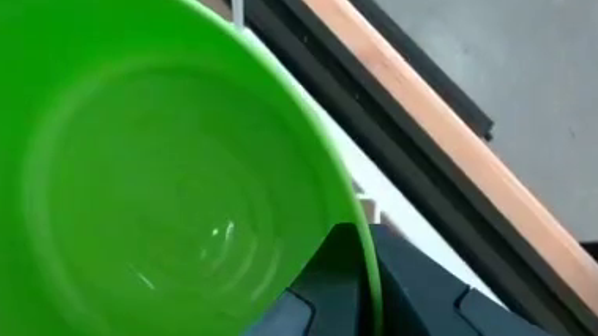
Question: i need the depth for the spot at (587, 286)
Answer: Approximately 0.203 meters

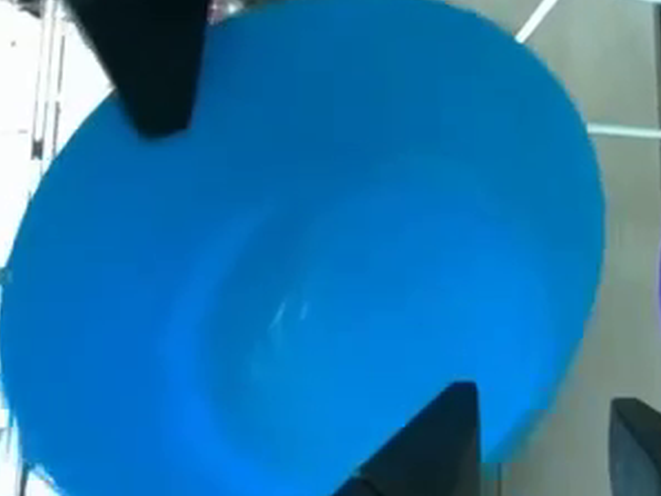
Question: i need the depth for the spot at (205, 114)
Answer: Approximately 0.172 meters

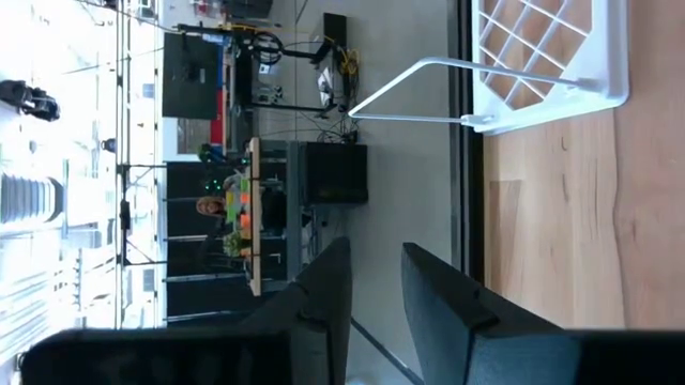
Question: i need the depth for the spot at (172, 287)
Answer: Approximately 3.981 meters

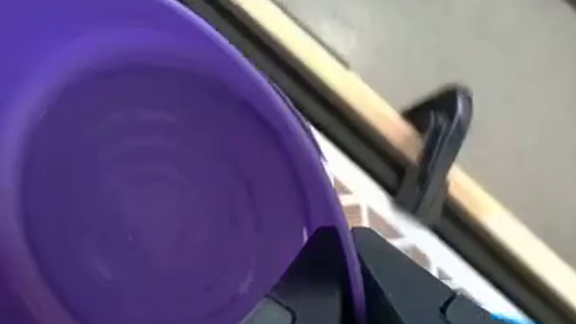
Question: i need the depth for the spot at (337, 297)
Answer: Approximately 0.074 meters

